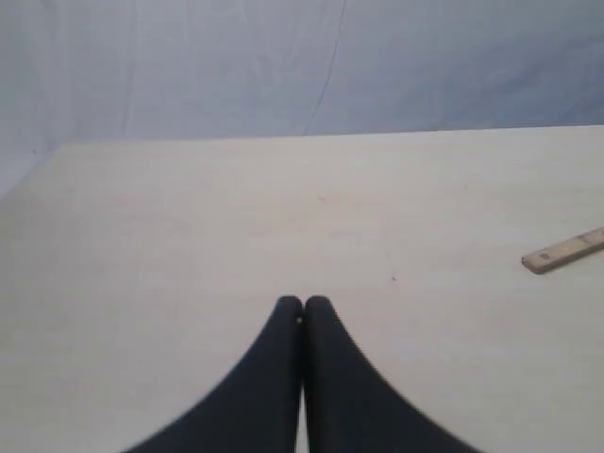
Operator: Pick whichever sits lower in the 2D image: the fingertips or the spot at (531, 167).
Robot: The fingertips
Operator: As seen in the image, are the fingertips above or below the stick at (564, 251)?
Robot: Below
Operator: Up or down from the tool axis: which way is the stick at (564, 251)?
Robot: Down
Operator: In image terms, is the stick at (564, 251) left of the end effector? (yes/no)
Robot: No
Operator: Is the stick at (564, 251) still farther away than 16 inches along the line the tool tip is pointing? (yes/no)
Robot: No
